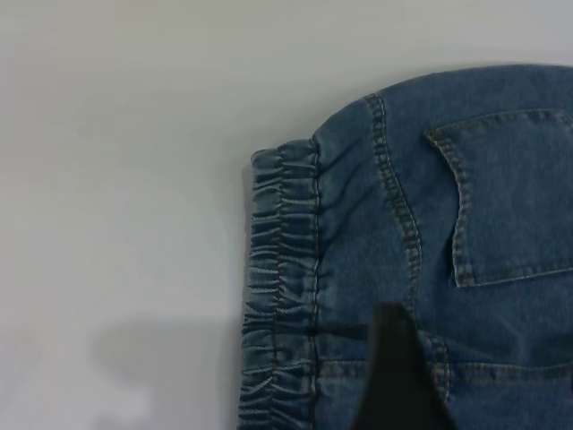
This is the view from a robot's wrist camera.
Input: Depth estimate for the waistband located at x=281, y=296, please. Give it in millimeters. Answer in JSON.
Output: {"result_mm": 321}
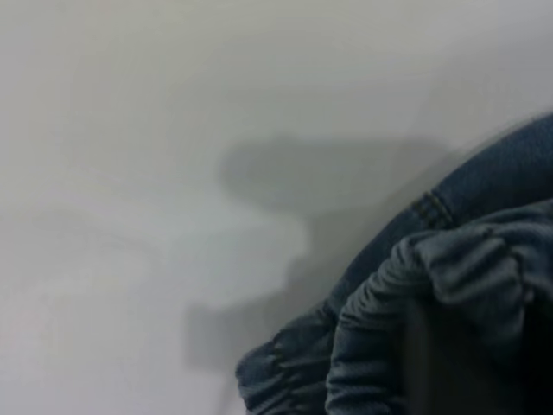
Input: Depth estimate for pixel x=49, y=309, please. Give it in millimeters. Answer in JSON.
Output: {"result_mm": 219}
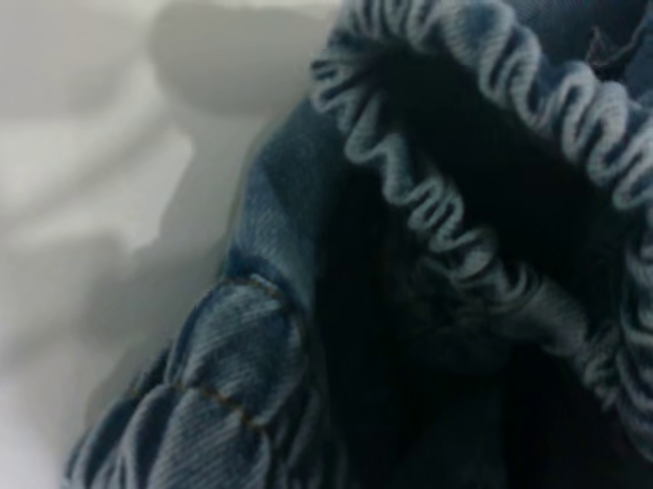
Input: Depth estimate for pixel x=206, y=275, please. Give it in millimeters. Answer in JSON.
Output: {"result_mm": 133}
